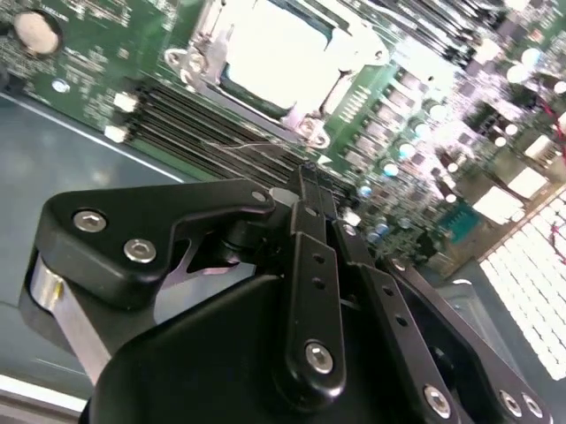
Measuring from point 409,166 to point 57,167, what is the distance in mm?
219

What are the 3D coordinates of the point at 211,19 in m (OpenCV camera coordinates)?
(-0.035, -0.095, 0.173)

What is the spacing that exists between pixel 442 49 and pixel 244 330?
0.580 ft

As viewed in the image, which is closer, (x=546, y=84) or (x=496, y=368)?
(x=496, y=368)

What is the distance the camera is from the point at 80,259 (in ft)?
0.22

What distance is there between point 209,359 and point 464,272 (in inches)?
7.96

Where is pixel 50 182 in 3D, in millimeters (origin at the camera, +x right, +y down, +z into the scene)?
(-149, -18, 224)

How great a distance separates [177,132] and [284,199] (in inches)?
4.34

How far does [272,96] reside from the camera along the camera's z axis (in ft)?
0.62

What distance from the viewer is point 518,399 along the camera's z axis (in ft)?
0.26

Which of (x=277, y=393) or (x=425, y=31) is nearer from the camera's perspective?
(x=277, y=393)

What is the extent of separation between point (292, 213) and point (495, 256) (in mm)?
152

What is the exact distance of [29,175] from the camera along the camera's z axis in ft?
0.73

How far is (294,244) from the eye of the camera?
0.10 m

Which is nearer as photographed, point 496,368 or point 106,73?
point 496,368

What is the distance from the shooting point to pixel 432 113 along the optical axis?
19.2cm

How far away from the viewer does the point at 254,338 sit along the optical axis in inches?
2.72

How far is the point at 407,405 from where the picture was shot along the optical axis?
62 millimetres

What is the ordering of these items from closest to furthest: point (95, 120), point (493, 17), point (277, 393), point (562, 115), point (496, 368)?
point (277, 393) → point (496, 368) → point (493, 17) → point (562, 115) → point (95, 120)

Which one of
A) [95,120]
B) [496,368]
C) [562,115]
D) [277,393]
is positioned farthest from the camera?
[95,120]

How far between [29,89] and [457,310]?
273mm

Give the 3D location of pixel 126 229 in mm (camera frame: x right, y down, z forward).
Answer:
(-33, 4, 75)

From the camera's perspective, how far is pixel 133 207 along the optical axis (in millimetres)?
82
